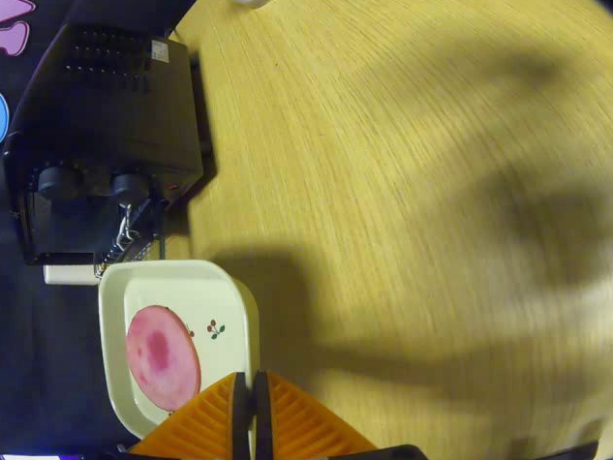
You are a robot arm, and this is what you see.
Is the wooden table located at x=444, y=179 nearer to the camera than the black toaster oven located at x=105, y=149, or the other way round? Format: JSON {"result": "wooden table"}
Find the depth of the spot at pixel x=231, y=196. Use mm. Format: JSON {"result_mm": 281}
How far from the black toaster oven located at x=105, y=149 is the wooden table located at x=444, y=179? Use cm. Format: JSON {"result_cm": 23.8}
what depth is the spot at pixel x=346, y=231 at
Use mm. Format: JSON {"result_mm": 198}
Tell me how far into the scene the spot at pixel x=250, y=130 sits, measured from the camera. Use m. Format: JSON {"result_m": 0.260}
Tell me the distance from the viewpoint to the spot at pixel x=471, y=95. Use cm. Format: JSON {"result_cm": 13.2}
